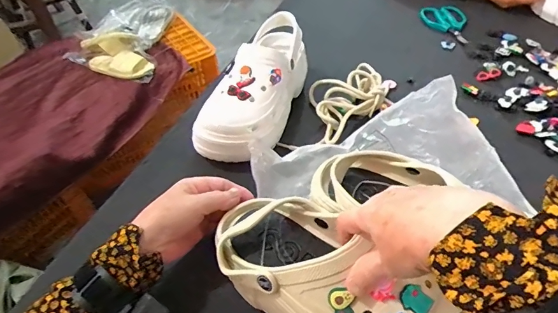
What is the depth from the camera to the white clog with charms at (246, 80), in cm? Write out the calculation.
Edges: (292, 13), (202, 156)
True size across the view: about 24.4 cm
Size in pixels = sqrt((292 - 202)^2 + (156 - 13)^2) = 169 px
Focal length: about 390 px
Depth = focal length * true size / size in pixels = 390 * 24.4 / 169 = 56.3 cm
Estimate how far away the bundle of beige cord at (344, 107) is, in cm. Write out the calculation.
Edges: (319, 142), (389, 90)
True size across the view: about 13.5 cm
Size in pixels = sqrt((389 - 319)^2 + (142 - 90)^2) = 87 px
Depth = focal length * true size / size in pixels = 390 * 13.5 / 87 = 60.5 cm
